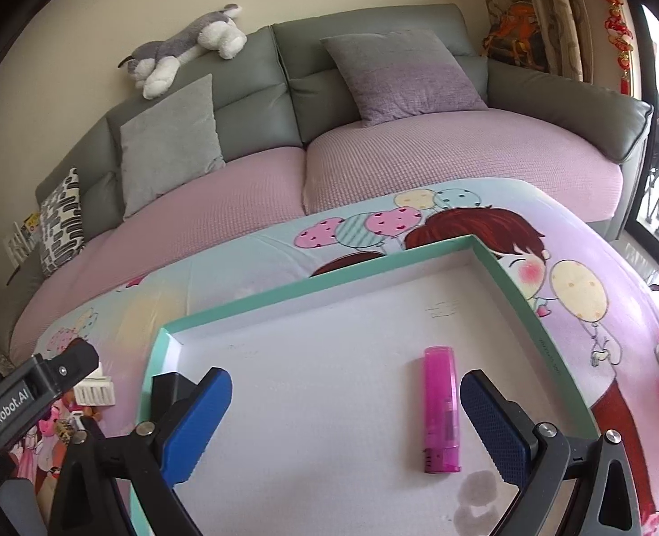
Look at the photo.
**Question:** How far away from the viewer does the point at (573, 297) sit (centimeters)? Roughly is fine. Digits only.
**Answer:** 15

**Question:** How far away does the point at (209, 427) sit from the point where this was shot (centimeters)? Roughly is fine. Digits only.
**Answer:** 8

**Question:** From where the camera stands, is the point at (209, 344) or the point at (230, 488) closer?
**Answer:** point at (230, 488)

**Question:** Camera distance of the point at (519, 265) (centimeters)? Roughly is fine. Digits only.
**Answer:** 19

**Question:** What's the camera's distance to the point at (392, 413) (centimeters)? Roughly is fine. Digits only.
**Answer:** 15

**Question:** From the camera, how far is the point at (429, 146) (centimeters)? Roughly is fine. Digits only.
**Answer:** 45

